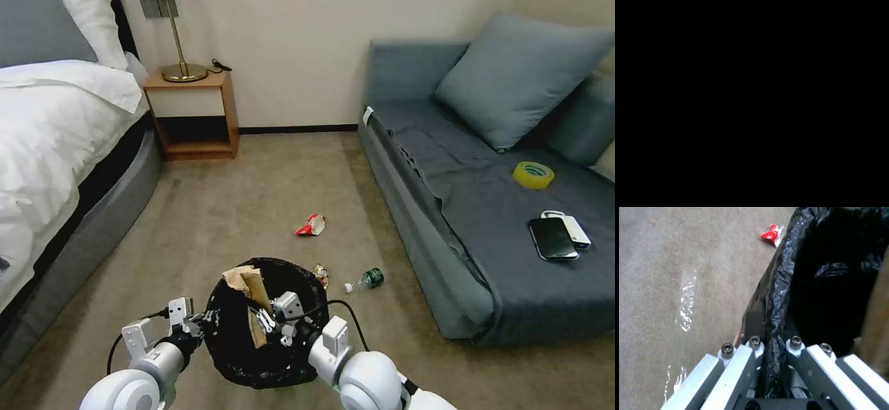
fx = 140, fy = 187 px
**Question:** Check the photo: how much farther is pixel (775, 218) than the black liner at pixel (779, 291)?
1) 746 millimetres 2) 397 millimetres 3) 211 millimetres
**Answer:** 1) 746 millimetres

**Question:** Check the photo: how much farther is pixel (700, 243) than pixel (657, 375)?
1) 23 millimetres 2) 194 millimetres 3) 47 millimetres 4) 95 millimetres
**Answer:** 2) 194 millimetres

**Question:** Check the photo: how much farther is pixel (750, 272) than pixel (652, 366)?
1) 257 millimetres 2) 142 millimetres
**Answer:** 1) 257 millimetres

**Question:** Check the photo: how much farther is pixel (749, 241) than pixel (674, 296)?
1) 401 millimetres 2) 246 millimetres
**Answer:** 2) 246 millimetres

